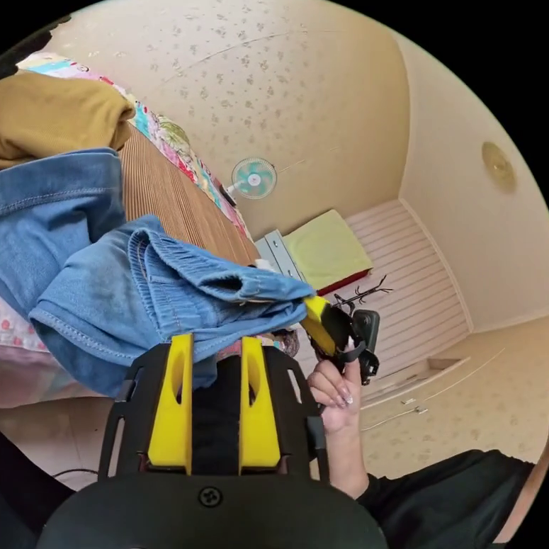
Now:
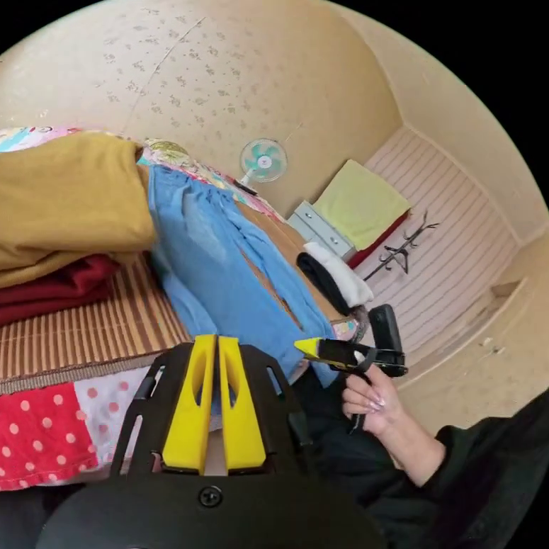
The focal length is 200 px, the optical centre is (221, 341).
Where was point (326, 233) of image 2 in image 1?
[286, 265]
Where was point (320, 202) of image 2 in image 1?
[290, 237]
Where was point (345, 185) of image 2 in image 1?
[319, 229]
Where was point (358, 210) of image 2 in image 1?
[322, 254]
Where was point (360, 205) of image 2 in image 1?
[325, 250]
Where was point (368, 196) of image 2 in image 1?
[336, 245]
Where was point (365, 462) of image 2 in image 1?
hidden
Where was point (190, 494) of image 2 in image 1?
on the gripper
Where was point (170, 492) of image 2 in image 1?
on the gripper
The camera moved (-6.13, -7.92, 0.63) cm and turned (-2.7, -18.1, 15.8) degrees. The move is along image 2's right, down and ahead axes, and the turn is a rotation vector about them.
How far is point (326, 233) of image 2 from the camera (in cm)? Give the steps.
Match in image 1: (286, 265)
Lens distortion: too large to triangulate
Estimated depth ≈ 207.1 cm
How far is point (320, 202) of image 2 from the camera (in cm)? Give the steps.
Match in image 1: (290, 237)
Lens distortion: too large to triangulate
Estimated depth ≈ 210.7 cm
